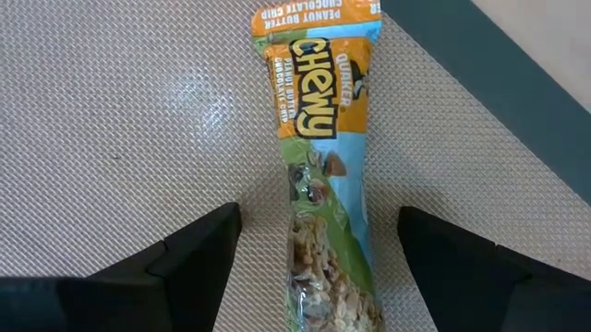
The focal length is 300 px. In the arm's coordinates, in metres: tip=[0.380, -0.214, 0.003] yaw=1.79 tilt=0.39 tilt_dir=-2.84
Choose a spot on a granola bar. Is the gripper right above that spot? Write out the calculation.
Granola bar: at (322, 166)
Spot straight below the gripper: (325, 220)
Offset right in the image ≈ -0.002 m
Offset up in the image ≈ 0.019 m
Image right, in the arm's axes = (cos(yaw), sin(yaw)) = (cos(1.79), sin(1.79)) = (-0.217, 0.976)
Image up, in the arm's axes = (-sin(yaw), cos(yaw)) = (-0.976, -0.217)
Move = offset right × image right + offset up × image up = -0.002 × (-0.217, 0.976) + 0.019 × (-0.976, -0.217) = (-0.018, -0.006) m
Goal = tip + move = (0.380, -0.214) + (-0.018, -0.006) = (0.362, -0.220) m
Distance to move = √((-0.018)² + (-0.006)²) = 0.019 m
Lined up (within 0.02 m)? 0.019 < 0.02, so yes
